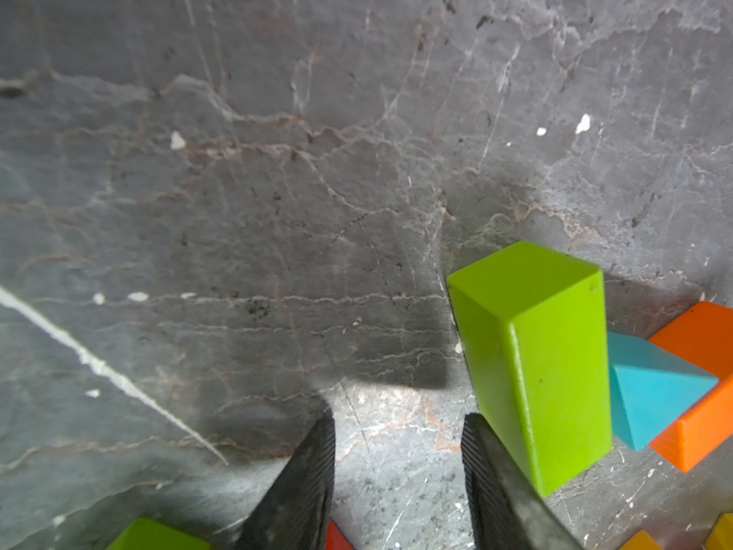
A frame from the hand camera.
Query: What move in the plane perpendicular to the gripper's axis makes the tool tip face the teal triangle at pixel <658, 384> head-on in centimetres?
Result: Jog 7.6 centimeters to the right and 1.8 centimeters up.
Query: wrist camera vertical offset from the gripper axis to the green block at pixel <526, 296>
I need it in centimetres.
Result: Jog 5.0 centimeters up.
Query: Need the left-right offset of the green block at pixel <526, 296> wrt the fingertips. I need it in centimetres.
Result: Maybe 2.9 centimeters to the right.
